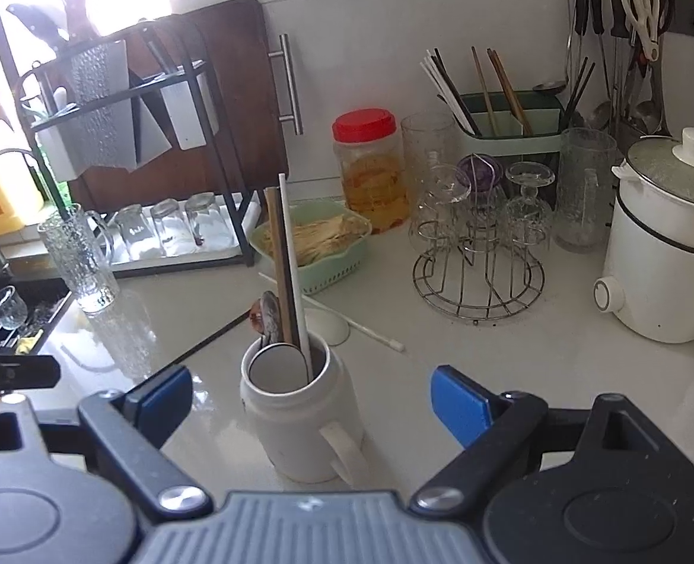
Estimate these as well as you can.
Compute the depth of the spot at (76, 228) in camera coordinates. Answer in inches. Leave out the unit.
22.1
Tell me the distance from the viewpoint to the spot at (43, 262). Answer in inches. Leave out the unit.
31.5
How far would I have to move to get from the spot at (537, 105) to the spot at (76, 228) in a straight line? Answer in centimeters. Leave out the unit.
72.2
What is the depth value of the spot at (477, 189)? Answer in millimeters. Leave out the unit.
501
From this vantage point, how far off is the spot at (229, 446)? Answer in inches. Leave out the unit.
16.3
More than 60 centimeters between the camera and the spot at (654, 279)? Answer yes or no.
No
